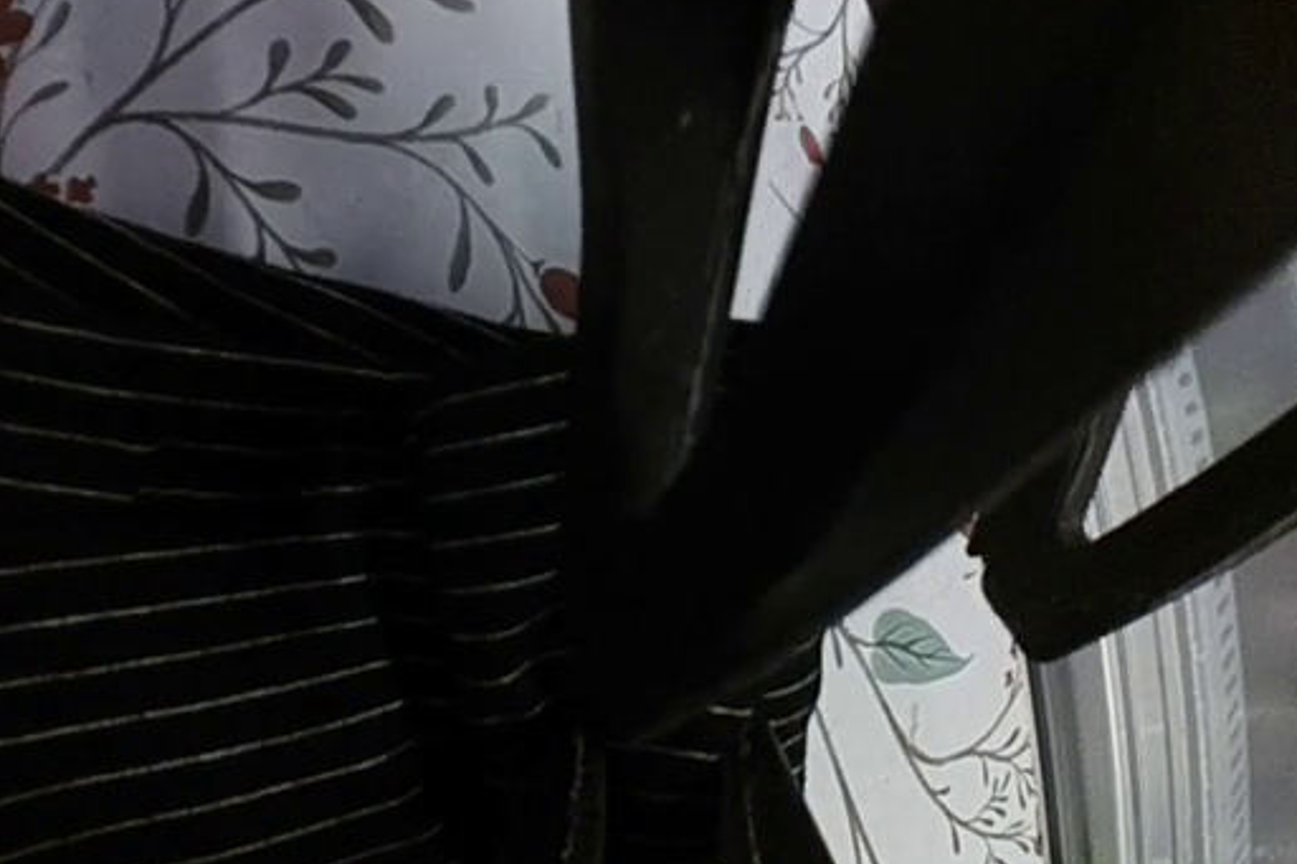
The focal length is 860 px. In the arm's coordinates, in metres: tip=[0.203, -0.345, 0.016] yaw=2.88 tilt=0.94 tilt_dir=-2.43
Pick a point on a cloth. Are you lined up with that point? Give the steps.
Cloth: at (214, 639)
Spot straight below the gripper: (662, 753)
Offset right in the picture ≈ -0.048 m
Offset up in the picture ≈ 0.012 m
Picture right, in the arm's axes = (cos(yaw), sin(yaw)) = (cos(2.88), sin(2.88)) = (-0.966, 0.259)
Picture up, in the arm's axes = (-sin(yaw), cos(yaw)) = (-0.259, -0.966)
Move = offset right × picture right + offset up × picture up = -0.048 × (-0.966, 0.259) + 0.012 × (-0.259, -0.966) = (0.043, -0.024) m
Target = tip + move = (0.203, -0.345) + (0.043, -0.024) = (0.246, -0.369) m
Distance to move = √(0.043² + (-0.024)²) = 0.049 m
Lined up (within 0.02 m)? 0.049 ≥ 0.02, so no
